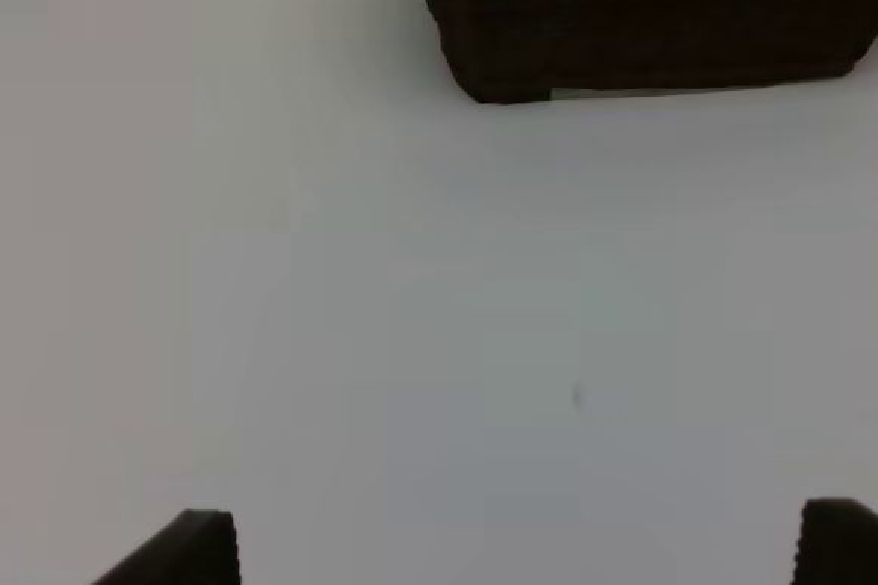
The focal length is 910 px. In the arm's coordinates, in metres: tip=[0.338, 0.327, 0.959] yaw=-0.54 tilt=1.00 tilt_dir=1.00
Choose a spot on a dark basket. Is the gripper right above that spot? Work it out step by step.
Dark basket: at (650, 26)
Where the gripper would land: below the image
Gap right in the image ≈ 0.092 m
Gap up in the image ≈ 0.349 m
Image right, in the arm's axes = (cos(yaw), sin(yaw)) = (cos(-0.54), sin(-0.54)) = (0.858, -0.514)
Image up, in the arm's axes = (-sin(yaw), cos(yaw)) = (0.514, 0.858)
Move = gap right · image right + gap up · image up = 0.092 · (0.858, -0.514) + 0.349 · (0.514, 0.858) = (0.258, 0.252) m
Target = tip + move = (0.338, 0.327) + (0.258, 0.252) = (0.596, 0.579) m
Distance to move = √(0.258² + 0.252²) = 0.361 m
Lined up (within 0.02 m)? 0.361 ≥ 0.02, so no
